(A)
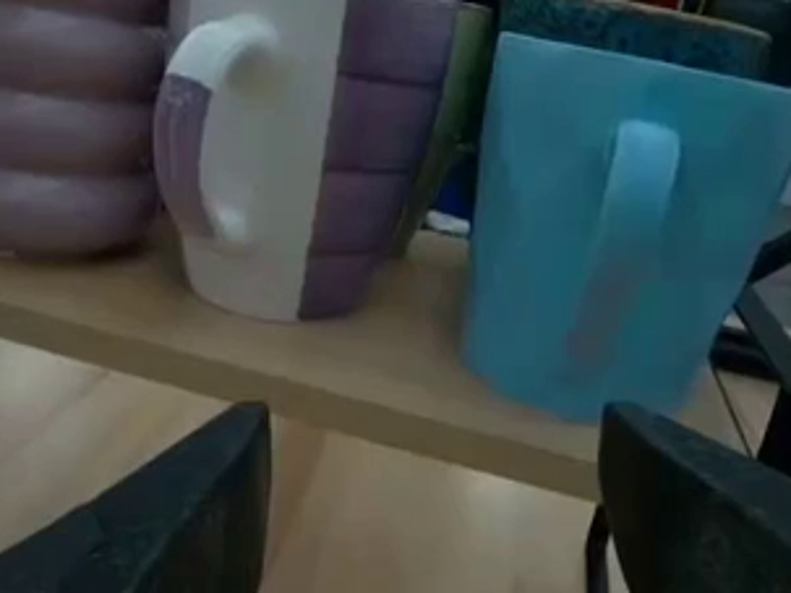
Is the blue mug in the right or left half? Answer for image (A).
right
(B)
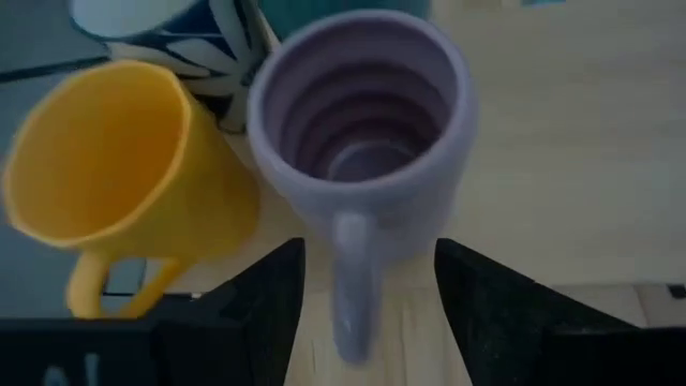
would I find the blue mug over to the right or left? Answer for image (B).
left
